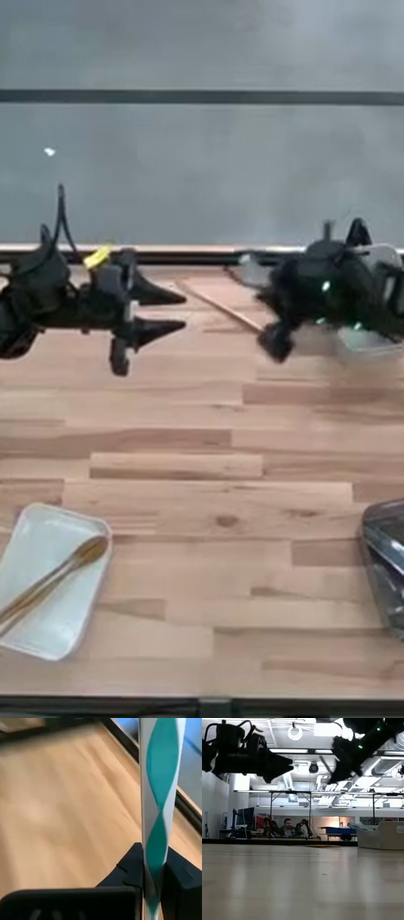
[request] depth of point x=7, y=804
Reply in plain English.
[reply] Measured from the camera, point x=7, y=804 is 403mm away.
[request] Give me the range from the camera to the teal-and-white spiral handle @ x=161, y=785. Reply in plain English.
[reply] In camera coordinates, the teal-and-white spiral handle @ x=161, y=785 has a depth of 61mm.
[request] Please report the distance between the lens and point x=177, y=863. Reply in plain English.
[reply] Seen from the camera, point x=177, y=863 lies at a depth of 72mm.
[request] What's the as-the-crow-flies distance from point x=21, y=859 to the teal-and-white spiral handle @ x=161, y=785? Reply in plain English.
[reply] The vector from point x=21, y=859 to the teal-and-white spiral handle @ x=161, y=785 has a length of 319mm.
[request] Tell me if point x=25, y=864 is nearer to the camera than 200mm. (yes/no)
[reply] no
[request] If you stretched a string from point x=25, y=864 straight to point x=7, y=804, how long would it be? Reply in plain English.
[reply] The vector from point x=25, y=864 to point x=7, y=804 has a length of 146mm.
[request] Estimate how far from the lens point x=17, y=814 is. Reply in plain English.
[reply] The depth of point x=17, y=814 is 386mm.
